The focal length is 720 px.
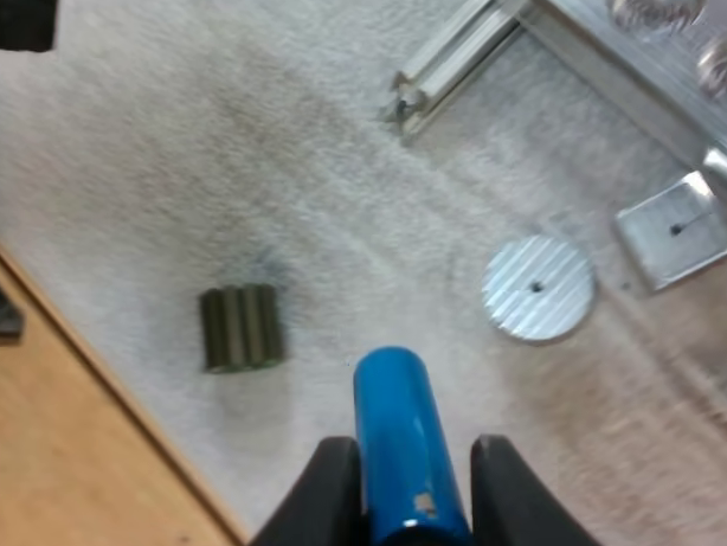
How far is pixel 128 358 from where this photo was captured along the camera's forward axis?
1.365 feet

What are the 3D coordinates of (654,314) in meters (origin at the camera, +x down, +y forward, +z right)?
(0.020, 0.344, 0.139)

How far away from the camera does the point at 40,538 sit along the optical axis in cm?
40.9

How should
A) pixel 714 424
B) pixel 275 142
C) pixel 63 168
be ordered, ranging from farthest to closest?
pixel 63 168 → pixel 275 142 → pixel 714 424

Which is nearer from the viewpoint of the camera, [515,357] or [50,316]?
[515,357]

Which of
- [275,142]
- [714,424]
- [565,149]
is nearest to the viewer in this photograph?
[714,424]

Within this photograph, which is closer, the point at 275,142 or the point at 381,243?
the point at 381,243

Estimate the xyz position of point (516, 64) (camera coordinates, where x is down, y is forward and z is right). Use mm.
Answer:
(-111, 386, 82)

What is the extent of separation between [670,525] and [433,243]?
0.572 ft

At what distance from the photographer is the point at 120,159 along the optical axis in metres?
0.444

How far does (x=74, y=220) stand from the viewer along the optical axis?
0.444 metres

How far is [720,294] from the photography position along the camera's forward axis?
0.338m

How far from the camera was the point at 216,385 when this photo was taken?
15.68 inches

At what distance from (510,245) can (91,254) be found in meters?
0.251

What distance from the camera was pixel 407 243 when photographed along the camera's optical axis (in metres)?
0.384

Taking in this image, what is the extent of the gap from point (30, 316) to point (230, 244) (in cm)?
13.5

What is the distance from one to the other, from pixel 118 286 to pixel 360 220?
0.491ft

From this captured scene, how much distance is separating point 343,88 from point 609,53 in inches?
5.97

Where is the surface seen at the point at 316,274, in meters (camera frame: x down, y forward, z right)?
(0.001, 0.395, -0.026)

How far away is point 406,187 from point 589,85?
107 mm

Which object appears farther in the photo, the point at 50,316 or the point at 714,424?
the point at 50,316

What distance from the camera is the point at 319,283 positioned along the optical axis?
1.291 feet

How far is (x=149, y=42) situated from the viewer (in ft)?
1.493
